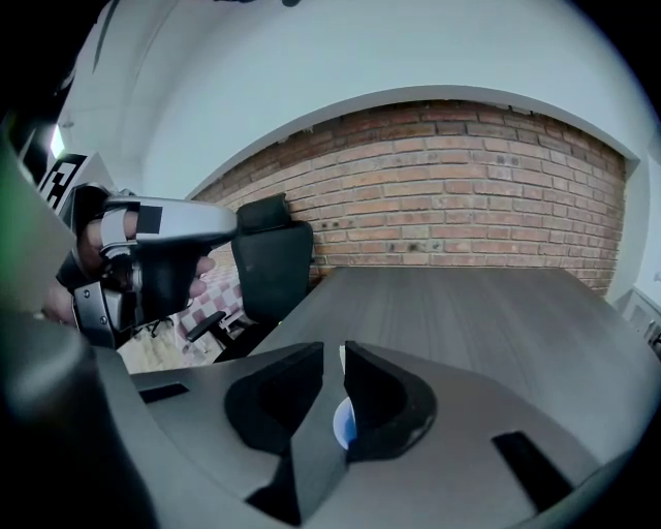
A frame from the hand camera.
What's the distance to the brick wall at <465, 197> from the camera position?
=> In camera coordinates, the brick wall at <465, 197> has a depth of 436 mm.
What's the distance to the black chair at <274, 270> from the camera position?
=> In camera coordinates, the black chair at <274, 270> has a depth of 734 mm.
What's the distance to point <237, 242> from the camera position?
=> In camera coordinates, point <237, 242> has a depth of 794 mm.
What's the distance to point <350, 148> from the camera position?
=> In camera coordinates, point <350, 148> has a depth of 537 mm.
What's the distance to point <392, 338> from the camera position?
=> In camera coordinates, point <392, 338> has a depth of 304 mm.
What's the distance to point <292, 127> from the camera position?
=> In camera coordinates, point <292, 127> has a depth of 504 mm.
